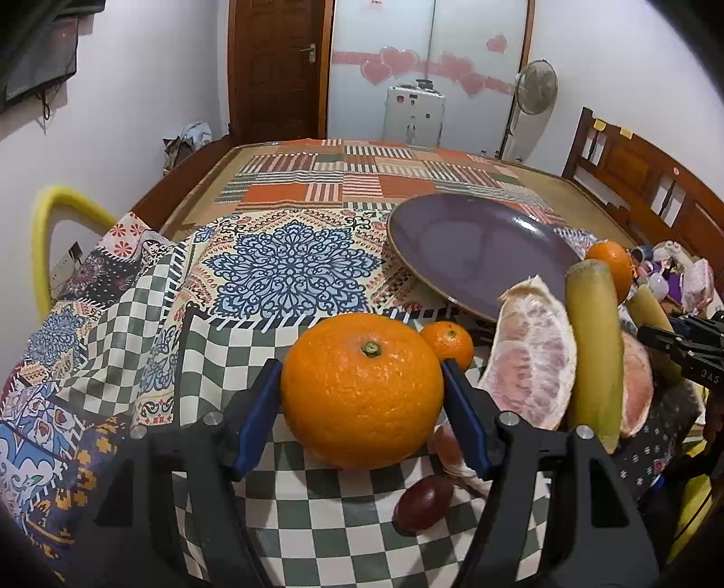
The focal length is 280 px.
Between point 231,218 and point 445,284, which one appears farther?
point 231,218

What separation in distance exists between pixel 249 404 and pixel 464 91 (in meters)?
2.266

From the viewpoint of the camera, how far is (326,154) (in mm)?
958

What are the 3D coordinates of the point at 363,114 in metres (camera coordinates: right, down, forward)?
(0.003, -1.275, 1.709)

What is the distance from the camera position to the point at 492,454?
6.1cm

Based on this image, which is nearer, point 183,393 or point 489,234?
point 183,393

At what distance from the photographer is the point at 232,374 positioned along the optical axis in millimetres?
138

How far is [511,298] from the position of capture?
143 mm

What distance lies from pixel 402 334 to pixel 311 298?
0.321 feet

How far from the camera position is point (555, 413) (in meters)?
0.097

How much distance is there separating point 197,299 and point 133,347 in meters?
0.079

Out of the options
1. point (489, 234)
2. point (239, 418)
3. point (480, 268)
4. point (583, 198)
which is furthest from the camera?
point (583, 198)

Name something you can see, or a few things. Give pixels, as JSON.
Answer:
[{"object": "checked cloth", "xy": [316, 533]}]

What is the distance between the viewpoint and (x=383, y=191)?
29.03 inches

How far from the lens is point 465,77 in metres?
1.484

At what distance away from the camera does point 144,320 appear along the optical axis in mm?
175

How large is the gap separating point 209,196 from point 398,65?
1.660 m

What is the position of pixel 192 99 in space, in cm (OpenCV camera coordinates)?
(-127.1, -143.3, 140.0)
